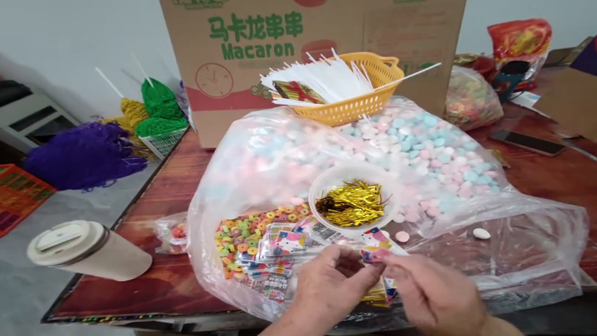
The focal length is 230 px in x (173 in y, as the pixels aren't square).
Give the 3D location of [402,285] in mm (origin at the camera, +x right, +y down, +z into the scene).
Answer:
(89, 130, 163)

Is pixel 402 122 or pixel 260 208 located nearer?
pixel 260 208

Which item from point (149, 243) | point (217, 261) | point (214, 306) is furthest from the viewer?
point (149, 243)

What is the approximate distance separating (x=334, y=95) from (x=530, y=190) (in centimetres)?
49.9

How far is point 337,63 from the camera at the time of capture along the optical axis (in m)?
0.584

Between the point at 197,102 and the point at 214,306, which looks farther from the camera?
the point at 197,102

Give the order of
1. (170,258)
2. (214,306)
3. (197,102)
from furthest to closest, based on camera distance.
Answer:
(197,102) → (170,258) → (214,306)

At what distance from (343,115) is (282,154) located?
156 mm

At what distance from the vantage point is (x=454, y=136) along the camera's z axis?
522mm

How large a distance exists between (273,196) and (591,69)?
86.3 cm

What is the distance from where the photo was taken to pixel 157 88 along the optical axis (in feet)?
5.945

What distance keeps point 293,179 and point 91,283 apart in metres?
0.460

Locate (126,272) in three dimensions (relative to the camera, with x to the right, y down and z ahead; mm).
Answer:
(-296, 236, 361)

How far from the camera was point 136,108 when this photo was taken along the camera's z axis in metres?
1.854

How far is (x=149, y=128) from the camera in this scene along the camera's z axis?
176.8 cm

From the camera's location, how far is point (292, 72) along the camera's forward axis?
535 mm

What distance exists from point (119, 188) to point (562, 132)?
2.273 meters

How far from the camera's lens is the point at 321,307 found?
173 millimetres

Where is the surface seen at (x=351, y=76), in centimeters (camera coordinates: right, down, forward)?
(11.8, -25.3, 55.5)

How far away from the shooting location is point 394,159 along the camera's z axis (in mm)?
468

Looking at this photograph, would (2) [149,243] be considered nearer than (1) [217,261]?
No

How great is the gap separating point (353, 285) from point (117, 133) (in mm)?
2324

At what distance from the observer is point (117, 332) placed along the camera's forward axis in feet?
2.689
